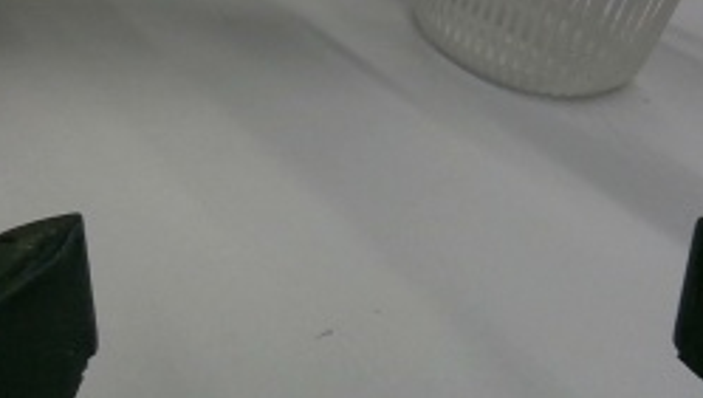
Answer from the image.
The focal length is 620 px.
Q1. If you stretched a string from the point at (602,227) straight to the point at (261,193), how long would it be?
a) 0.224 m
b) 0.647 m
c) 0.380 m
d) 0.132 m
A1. d)

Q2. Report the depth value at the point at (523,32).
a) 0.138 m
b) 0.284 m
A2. b)

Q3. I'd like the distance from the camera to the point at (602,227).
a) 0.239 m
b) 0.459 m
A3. a)

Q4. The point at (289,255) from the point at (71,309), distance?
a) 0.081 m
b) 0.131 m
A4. b)

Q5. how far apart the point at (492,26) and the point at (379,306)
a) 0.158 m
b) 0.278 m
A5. a)

